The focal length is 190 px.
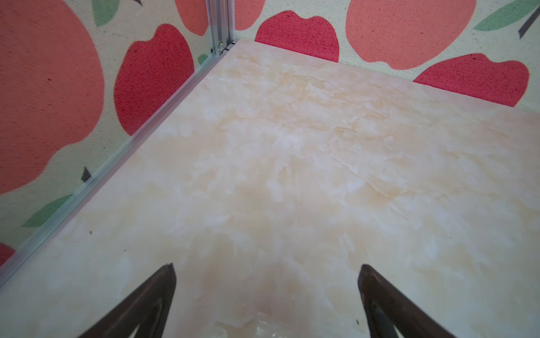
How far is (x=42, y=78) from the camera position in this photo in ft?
0.542

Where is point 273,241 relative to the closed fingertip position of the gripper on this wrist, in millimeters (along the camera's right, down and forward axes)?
(8, 11, 71)

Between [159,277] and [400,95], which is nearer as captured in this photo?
[159,277]

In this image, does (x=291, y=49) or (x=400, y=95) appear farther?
(x=291, y=49)

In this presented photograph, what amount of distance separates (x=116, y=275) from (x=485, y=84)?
602 mm

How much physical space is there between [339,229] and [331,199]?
0.094ft

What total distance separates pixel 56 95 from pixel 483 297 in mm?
410

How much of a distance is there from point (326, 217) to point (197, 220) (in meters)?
0.120

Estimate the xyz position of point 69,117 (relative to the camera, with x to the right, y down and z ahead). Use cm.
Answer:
(-20.1, -4.5, 19.3)

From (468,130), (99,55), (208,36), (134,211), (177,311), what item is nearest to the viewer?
(177,311)

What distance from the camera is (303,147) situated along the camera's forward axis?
9.10 inches

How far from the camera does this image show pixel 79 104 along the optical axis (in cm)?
19.9

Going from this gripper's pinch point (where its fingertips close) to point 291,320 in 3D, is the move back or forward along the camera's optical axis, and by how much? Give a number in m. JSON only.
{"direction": "forward", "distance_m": 0.041}

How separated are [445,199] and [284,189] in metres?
0.178

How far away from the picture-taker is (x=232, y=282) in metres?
0.145

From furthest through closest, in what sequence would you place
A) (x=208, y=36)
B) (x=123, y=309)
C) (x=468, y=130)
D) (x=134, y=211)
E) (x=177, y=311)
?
(x=208, y=36), (x=468, y=130), (x=134, y=211), (x=177, y=311), (x=123, y=309)

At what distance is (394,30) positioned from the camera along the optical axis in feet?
1.114

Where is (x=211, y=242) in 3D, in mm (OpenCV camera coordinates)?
(-46, 61, 160)

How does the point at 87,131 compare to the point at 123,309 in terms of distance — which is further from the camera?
the point at 87,131

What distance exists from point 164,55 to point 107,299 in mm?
298

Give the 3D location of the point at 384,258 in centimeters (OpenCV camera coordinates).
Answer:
(10.4, 7.7, 16.5)

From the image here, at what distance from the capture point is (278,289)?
0.476 feet

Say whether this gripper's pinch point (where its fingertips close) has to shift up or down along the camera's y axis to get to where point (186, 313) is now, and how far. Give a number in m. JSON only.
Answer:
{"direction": "down", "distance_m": 0.046}

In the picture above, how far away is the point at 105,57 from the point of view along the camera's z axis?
211 millimetres

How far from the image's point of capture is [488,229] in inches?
7.48

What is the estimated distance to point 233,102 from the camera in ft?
0.880

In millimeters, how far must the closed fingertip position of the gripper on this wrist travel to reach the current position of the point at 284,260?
69
